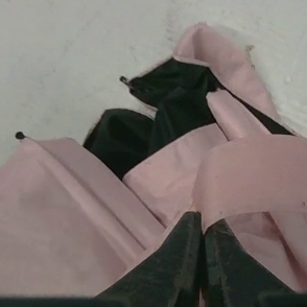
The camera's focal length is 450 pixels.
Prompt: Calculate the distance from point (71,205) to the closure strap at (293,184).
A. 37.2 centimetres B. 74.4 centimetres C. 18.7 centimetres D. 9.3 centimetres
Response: D

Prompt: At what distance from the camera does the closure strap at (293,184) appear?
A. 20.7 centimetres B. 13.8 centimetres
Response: B

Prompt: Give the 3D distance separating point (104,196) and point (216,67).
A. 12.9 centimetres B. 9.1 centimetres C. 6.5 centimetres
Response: B

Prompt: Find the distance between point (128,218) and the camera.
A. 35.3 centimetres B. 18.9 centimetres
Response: B

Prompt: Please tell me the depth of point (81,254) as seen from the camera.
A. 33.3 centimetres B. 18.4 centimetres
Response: B

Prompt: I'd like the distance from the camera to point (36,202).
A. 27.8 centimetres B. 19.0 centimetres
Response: B

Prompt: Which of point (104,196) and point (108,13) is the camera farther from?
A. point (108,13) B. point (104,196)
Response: A

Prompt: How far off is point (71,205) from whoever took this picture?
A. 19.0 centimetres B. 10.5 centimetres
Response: A

